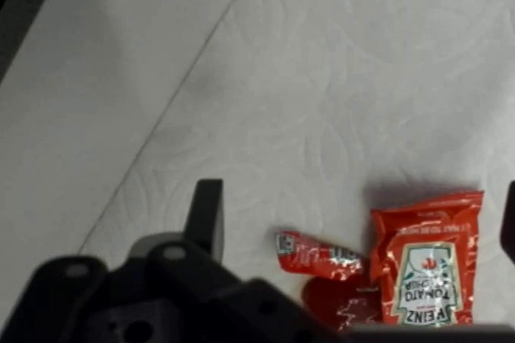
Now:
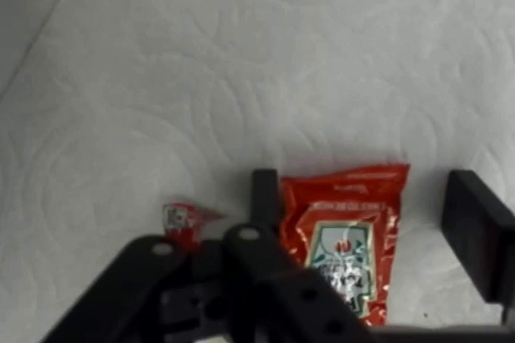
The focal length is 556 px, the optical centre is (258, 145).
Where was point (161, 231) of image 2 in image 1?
[274, 255]
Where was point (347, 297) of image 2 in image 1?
[437, 308]
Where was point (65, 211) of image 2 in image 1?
hidden
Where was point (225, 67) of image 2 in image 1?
[334, 116]
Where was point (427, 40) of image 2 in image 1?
[512, 93]
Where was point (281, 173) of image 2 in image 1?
[380, 206]
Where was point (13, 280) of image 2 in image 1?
hidden
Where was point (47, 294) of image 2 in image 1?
hidden
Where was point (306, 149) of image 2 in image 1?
[403, 186]
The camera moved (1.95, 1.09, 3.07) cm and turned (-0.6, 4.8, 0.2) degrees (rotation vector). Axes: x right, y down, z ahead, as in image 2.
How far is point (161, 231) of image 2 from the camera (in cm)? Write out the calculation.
Match in image 1: (274, 255)
Lens distortion: small
Corrected for the turn = (274, 255) rotated by (0.6, -4.8, -0.2) degrees = (228, 249)
Disparity in x = 228 − 161 = 67 px
Pixels from centre = 228 − 258 = -30 px
Depth = (focal length × move right − pixels from centre × move ahead) ÷ disparity = (556 × 1.95 − (-30) × 3.07) ÷ 67 = (1084.2 − (-92.1)) ÷ 67 = 1176.3 ÷ 67 = 17.6 cm
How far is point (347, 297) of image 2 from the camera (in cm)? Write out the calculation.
Match in image 1: (437, 308)
Lens distortion: small
Corrected for the turn = (437, 308) rotated by (0.6, -4.8, -0.2) degrees = (387, 298)
Disparity in x = 387 − 347 = 40 px
Pixels from centre = 387 − 258 = 129 px
Depth = (focal length × move right − pixels from centre × move ahead) ÷ disparity = (556 × 1.95 − 129 × 3.07) ÷ 40 = (1084.2 − 396.03) ÷ 40 = 688.17 ÷ 40 = 17.2 cm
